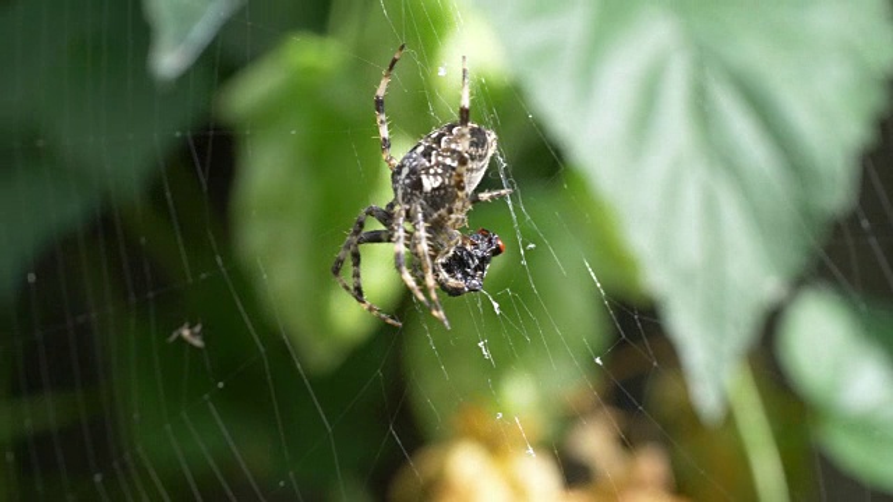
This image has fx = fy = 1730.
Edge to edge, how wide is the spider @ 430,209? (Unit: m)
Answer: About 0.013 meters, judging by the image.
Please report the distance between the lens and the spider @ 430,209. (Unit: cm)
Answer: It's roughly 16.0 centimeters from the lens.
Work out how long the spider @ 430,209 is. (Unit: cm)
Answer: My estimate is 2.5 centimeters.
